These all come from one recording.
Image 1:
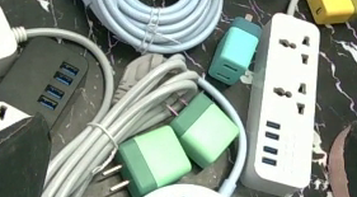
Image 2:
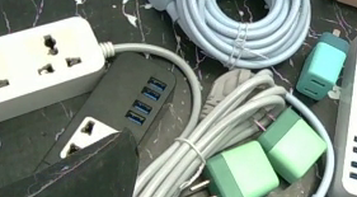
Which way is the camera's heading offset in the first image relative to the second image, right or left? Right.
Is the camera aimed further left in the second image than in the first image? Yes.
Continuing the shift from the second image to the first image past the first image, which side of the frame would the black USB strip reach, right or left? Left.
